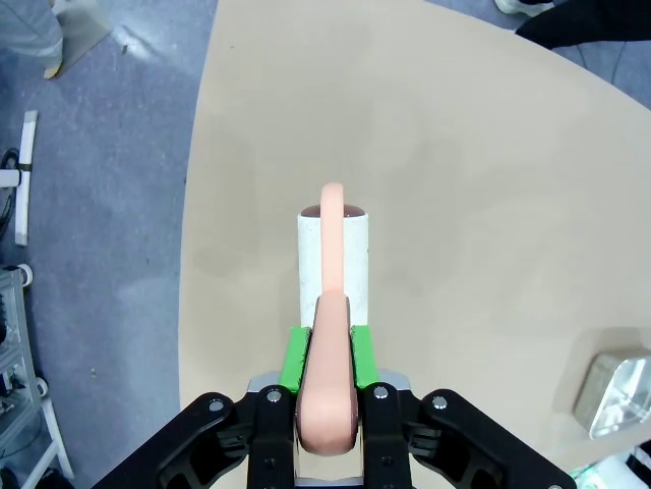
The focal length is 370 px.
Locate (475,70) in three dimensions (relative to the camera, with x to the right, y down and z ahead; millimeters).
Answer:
(152, -180, 321)

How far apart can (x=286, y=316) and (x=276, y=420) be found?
9.51 inches

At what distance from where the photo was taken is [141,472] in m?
0.072

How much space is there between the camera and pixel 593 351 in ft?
1.330

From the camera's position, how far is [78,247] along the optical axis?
3.489ft

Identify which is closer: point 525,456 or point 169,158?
point 525,456

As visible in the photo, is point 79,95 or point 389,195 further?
point 79,95

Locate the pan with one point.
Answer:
[615,391]

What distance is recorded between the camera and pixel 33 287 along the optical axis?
3.467 feet

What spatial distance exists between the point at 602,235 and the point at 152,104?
1.196m

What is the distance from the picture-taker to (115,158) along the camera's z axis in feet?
3.405

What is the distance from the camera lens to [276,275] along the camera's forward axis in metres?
0.329

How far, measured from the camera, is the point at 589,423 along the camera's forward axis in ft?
1.232

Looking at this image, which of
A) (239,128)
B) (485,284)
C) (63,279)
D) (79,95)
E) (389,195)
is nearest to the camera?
(239,128)

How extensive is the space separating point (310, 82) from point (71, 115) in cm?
113.2

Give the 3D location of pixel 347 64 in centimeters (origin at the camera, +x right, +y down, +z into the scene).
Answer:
(2.0, -16.7, 30.5)

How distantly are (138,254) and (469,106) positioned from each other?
3.549 feet

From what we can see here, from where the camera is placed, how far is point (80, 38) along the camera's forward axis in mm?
943
